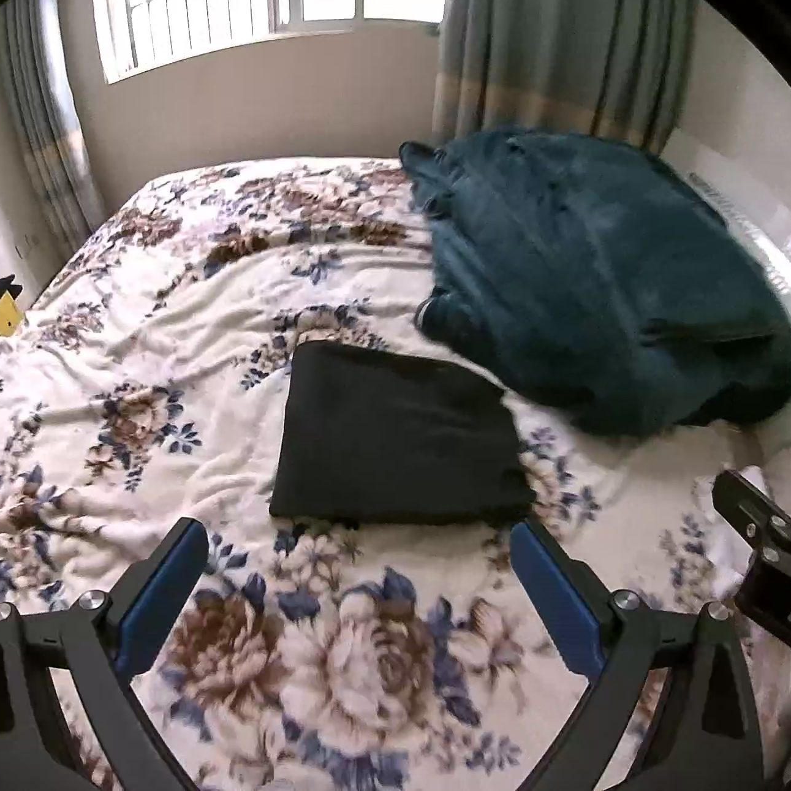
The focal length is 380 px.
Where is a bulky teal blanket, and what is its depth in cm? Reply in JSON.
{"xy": [599, 283], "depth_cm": 44.3}
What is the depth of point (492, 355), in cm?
51.7
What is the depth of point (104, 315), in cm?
60.5
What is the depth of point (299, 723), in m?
0.28
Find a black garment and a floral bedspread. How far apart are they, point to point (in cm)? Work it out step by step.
Black garment: at (397, 436), depth ≈ 43.9 cm
Floral bedspread: at (121, 375), depth ≈ 51.5 cm
Gap across the image ≈ 43.2 cm
Depth gap = 51.5 - 43.9 = 7.6 cm
Distance = √(gap across the image² + depth gap²) = √(43.2² + 7.6²) = 43.9 cm
